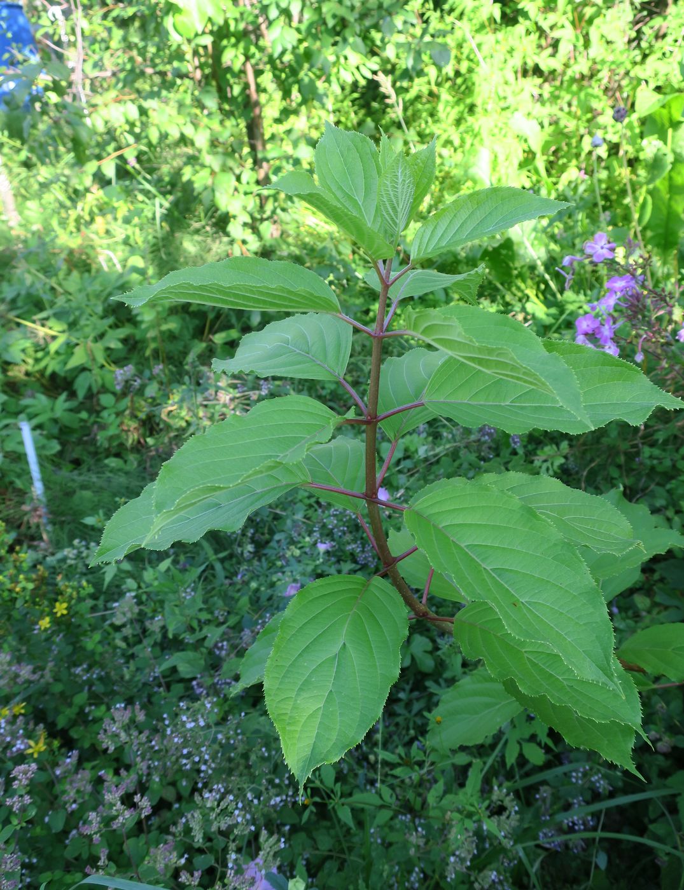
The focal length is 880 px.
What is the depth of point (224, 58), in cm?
197.1
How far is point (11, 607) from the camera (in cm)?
130.6
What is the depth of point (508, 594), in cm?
59.1
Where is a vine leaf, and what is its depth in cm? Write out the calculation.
Position in the image: (242, 287)
Edge pixels: (114, 297), (333, 292)
Size in pixels = sqrt((333 - 114)^2 + (297 - 292)^2) = 219 px
True size ≈ 15.4 cm
Depth = focal length * true size / size in pixels = 880 * 15.4 / 219 = 61.9 cm
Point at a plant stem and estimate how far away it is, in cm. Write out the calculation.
Position in the image: (373, 456)
Edge pixels: (376, 264), (418, 616)
Size in pixels = sqrt((418 - 376)^2 + (616 - 264)^2) = 354 px
True size ≈ 28.8 cm
Depth = focal length * true size / size in pixels = 880 * 28.8 / 354 = 71.6 cm
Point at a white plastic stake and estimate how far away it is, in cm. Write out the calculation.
Position in the image: (33, 465)
Edge pixels: (23, 420), (47, 524)
Size in pixels = sqrt((47 - 23)^2 + (524 - 420)^2) = 107 px
True size ≈ 20.4 cm
Depth = focal length * true size / size in pixels = 880 * 20.4 / 107 = 167.8 cm
